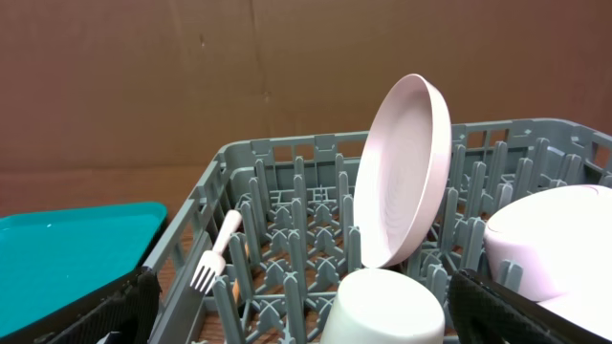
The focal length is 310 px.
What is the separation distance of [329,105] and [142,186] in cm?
38.9

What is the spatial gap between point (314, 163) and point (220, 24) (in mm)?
306

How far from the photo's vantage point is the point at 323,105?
58.6 centimetres

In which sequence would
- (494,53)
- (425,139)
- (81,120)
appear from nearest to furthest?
(425,139) < (494,53) < (81,120)

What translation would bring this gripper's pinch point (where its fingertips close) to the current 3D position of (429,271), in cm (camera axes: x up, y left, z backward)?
(-3.8, -9.1, -12.7)

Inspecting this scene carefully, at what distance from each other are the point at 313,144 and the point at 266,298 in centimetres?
22.9

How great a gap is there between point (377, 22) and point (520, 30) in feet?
0.775

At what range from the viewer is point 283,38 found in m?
0.543

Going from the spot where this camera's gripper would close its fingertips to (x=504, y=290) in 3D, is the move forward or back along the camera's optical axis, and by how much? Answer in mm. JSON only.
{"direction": "back", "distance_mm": 19}

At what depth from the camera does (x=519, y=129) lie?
0.443 metres

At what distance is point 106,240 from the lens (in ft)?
1.432

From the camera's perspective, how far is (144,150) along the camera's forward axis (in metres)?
0.667

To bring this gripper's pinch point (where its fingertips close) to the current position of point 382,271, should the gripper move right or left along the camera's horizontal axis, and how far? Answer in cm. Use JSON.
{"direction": "right", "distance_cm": 4.8}

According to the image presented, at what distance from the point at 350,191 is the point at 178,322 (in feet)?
0.879

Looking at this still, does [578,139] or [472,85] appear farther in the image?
[472,85]

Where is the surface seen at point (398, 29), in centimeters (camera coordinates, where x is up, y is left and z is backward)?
(23.9, -16.0, -52.0)

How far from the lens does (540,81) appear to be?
538 millimetres

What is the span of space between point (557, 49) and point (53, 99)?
3.143 feet

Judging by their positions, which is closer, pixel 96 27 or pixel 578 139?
pixel 578 139

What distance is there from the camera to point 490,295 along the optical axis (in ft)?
0.247

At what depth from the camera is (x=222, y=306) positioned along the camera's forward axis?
0.228 metres

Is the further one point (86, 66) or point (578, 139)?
point (86, 66)

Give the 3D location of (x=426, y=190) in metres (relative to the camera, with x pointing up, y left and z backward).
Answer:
(-0.014, -0.085, -0.213)

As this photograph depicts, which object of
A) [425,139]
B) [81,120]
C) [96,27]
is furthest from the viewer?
[81,120]

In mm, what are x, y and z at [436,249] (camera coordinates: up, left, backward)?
(-88, -147, -341)

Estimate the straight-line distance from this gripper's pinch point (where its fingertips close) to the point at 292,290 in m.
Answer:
0.139

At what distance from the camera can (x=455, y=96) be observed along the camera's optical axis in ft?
1.835
